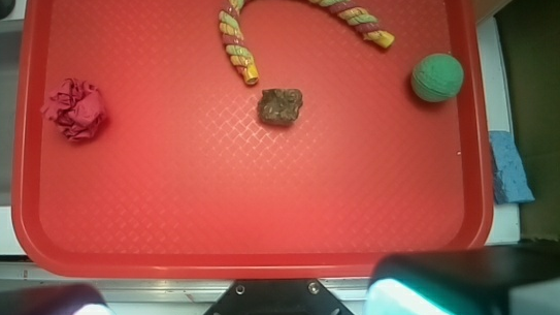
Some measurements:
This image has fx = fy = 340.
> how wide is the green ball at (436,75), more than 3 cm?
yes
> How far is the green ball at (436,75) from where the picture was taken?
about 0.276 m
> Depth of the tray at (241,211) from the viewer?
about 0.297 m
